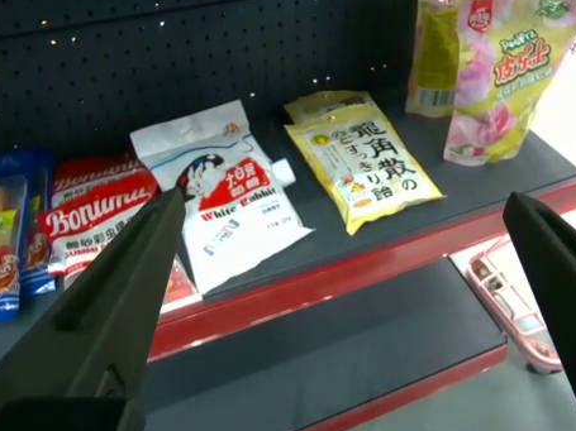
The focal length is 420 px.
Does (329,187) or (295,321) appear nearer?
(329,187)

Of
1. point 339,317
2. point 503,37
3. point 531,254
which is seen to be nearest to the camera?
point 531,254

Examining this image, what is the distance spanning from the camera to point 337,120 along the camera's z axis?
1.867 ft

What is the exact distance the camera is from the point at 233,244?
440 millimetres

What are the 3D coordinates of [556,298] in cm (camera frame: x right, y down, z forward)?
(6.6, 2.0, 9.7)

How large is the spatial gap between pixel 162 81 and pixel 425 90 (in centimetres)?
36.2

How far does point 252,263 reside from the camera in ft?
1.448

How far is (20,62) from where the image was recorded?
0.482 m

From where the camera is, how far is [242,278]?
17.10 inches

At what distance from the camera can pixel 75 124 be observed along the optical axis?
55.0 cm

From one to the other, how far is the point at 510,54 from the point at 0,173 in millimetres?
610

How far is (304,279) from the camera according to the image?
448 mm

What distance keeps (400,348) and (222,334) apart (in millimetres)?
452

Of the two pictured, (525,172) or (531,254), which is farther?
(525,172)

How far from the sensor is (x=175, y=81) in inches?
21.94

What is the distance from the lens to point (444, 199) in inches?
19.75

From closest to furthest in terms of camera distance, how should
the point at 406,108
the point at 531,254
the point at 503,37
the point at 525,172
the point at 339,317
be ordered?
1. the point at 531,254
2. the point at 503,37
3. the point at 525,172
4. the point at 406,108
5. the point at 339,317

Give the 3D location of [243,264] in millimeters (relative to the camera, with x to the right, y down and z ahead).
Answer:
(-46, 52, 439)

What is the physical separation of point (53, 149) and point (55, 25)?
0.162 metres

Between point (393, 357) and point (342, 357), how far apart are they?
0.095 metres

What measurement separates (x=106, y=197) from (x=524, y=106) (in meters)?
0.503

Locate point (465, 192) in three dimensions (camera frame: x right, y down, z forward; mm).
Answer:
(222, -28, 509)
